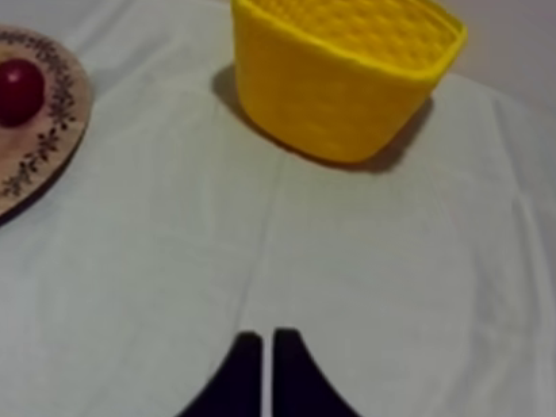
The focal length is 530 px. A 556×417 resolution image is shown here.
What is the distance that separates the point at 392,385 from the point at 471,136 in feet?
1.057

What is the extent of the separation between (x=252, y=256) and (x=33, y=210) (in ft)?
0.499

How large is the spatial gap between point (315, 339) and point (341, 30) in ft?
1.203

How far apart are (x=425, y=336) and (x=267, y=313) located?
107 mm

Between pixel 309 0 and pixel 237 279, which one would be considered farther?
pixel 309 0

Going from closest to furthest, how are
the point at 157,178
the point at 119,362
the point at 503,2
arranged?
1. the point at 119,362
2. the point at 157,178
3. the point at 503,2

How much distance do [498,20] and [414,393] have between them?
47.9 cm

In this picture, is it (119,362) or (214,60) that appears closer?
(119,362)

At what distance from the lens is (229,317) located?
308 millimetres

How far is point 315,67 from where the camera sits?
36.2 cm

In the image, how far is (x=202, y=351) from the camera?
0.288m

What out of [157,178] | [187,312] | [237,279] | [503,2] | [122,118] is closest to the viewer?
[187,312]

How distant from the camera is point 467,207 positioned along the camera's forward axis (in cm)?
43.8

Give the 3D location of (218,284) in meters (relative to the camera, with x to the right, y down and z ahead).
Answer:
(-0.037, 0.047, 0.323)

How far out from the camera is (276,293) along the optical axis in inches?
12.99

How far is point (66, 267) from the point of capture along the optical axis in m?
0.304

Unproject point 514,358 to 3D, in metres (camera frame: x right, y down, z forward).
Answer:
(0.167, 0.104, 0.333)

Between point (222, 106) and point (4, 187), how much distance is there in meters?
0.205

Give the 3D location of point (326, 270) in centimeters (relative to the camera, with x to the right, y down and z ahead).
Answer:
(3.3, 4.1, 35.2)

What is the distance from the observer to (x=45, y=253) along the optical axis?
0.306m

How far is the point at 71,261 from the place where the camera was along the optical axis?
12.13 inches

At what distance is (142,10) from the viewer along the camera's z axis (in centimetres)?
55.6

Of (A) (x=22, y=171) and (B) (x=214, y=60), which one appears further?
(B) (x=214, y=60)
